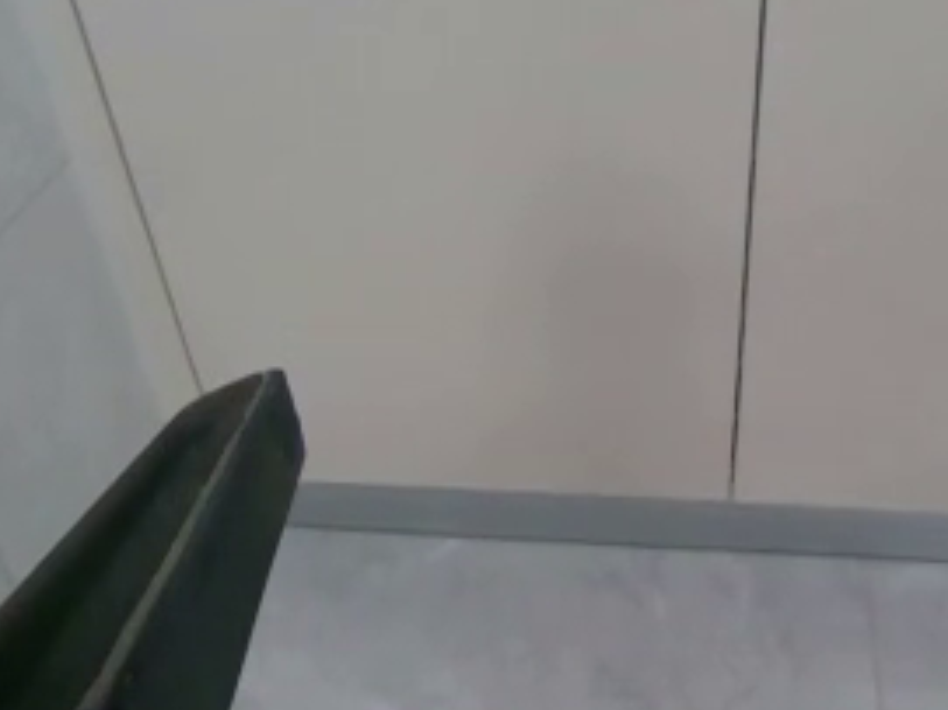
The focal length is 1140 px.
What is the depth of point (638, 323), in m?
0.780
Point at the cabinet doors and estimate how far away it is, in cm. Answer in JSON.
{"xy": [400, 127], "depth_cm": 68.9}
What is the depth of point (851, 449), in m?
0.850
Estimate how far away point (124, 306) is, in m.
0.792
